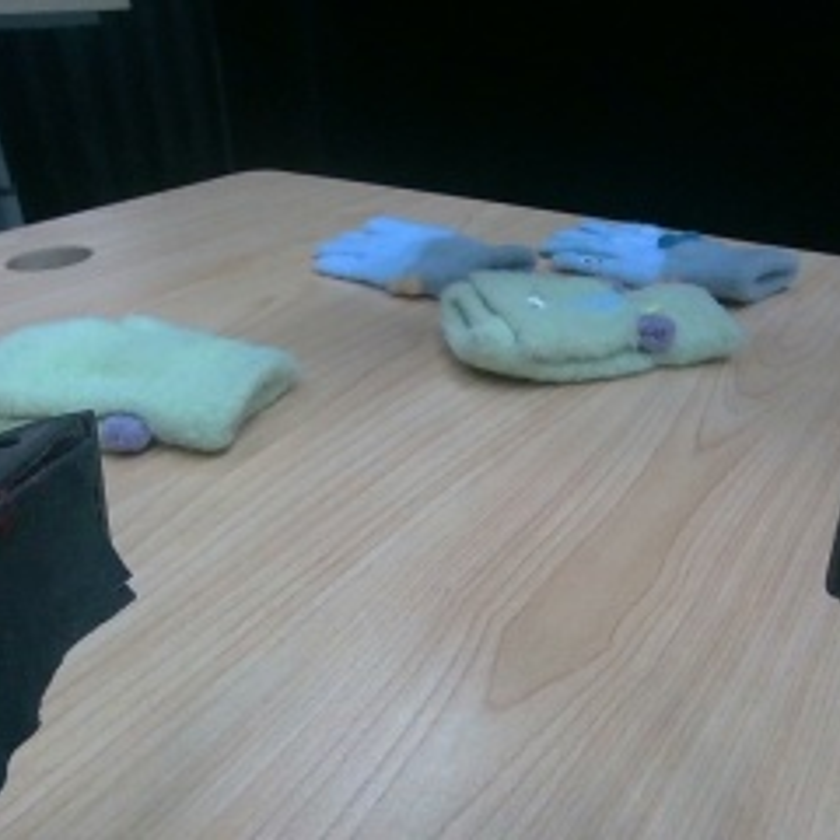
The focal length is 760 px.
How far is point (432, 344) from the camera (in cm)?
33.1
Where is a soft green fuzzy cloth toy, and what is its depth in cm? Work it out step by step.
Pixel: (544, 327)
Endpoints: (442, 327), (740, 327)
Apparent size = 740 - 442 = 298 px
True size ~ 12.1 cm
Depth = focal length * true size / apparent size = 760 * 12.1 / 298 = 30.9 cm
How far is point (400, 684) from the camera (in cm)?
17.0
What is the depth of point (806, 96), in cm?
51.6
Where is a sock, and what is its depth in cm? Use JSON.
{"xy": [400, 253], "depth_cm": 41.0}
